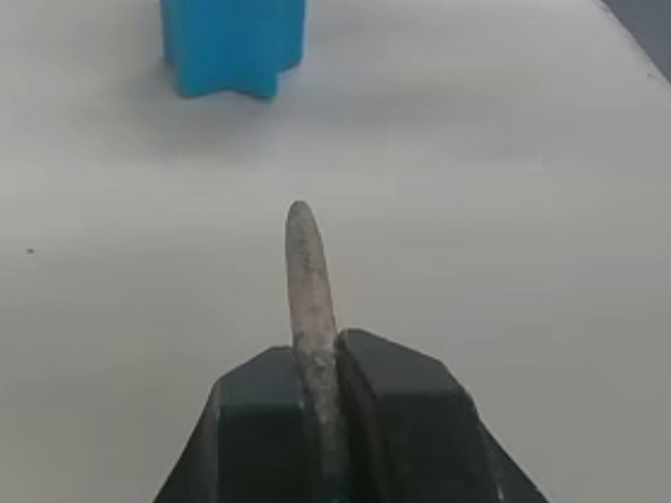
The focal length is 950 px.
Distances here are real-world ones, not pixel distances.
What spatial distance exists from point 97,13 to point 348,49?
6.5 centimetres

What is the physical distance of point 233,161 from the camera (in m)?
0.191

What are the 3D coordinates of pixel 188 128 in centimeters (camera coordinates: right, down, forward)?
(-3.2, -2.6, 19.9)

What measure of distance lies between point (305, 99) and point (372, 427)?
0.465ft

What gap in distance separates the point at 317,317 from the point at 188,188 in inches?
3.28

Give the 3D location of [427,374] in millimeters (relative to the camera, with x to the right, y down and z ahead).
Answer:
(8, 11, 86)

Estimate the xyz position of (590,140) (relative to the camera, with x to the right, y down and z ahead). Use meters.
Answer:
(0.053, -0.023, 0.205)

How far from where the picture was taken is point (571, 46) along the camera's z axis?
236 mm

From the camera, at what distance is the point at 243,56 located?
0.206 m

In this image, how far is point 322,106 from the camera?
0.209 metres

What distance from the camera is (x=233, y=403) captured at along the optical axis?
0.079 metres

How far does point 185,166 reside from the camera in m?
0.188

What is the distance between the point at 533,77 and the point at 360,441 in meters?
0.159

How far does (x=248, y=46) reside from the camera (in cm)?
20.4

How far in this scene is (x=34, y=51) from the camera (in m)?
0.221

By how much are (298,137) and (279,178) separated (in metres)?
0.015

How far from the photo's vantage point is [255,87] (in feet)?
0.687
